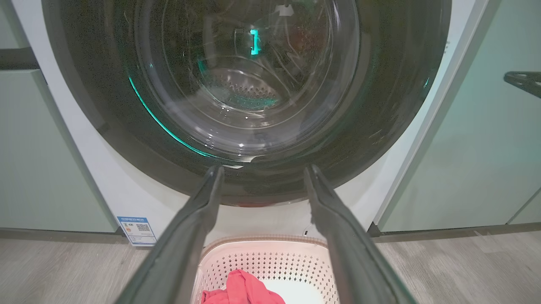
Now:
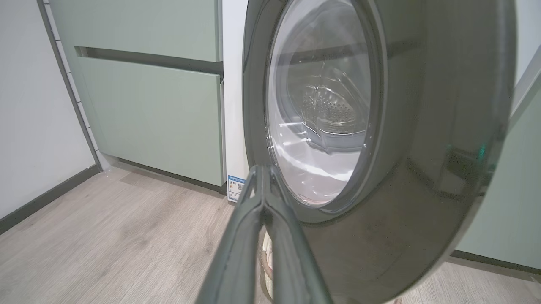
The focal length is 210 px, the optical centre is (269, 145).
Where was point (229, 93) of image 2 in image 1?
[63, 98]
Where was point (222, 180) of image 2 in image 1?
[113, 223]
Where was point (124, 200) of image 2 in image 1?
out of view
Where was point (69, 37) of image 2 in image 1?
out of view
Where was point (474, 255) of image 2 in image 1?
[426, 229]
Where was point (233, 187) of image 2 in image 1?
[132, 229]
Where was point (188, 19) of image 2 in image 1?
out of view
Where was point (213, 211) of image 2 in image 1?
[114, 268]
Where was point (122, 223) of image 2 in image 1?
out of view
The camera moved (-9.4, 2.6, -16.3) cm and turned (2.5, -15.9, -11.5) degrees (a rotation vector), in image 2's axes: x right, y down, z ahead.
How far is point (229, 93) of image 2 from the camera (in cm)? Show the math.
In image 1: (63, 98)
Lens distortion: too large to triangulate
Estimated depth ≈ 54.2 cm
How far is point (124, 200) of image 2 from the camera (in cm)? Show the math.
In image 1: out of view, so can't triangulate
Estimated depth ≈ 77.4 cm
